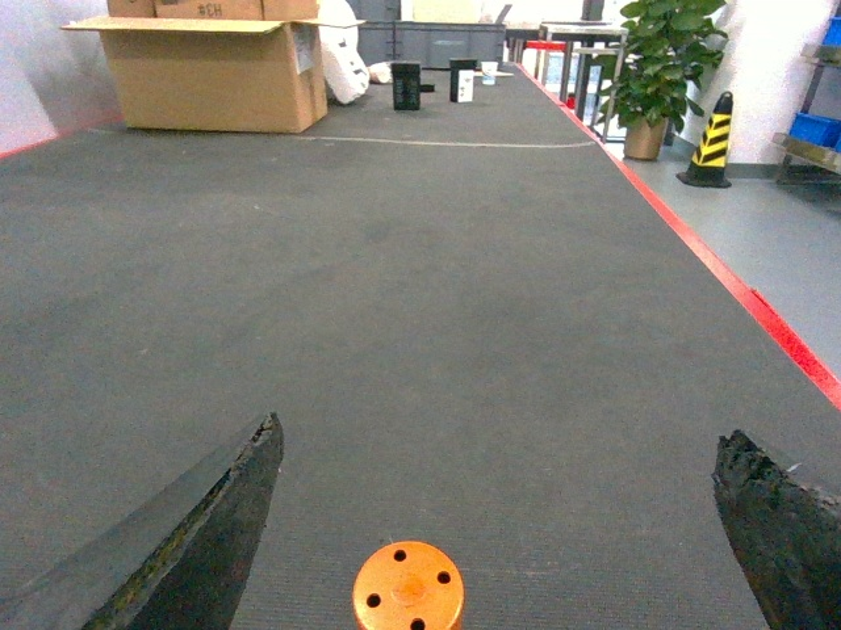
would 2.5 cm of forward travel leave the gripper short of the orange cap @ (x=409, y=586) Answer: yes
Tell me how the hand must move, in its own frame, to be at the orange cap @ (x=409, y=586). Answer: 1.7 cm left; 13.5 cm down; 5.8 cm forward
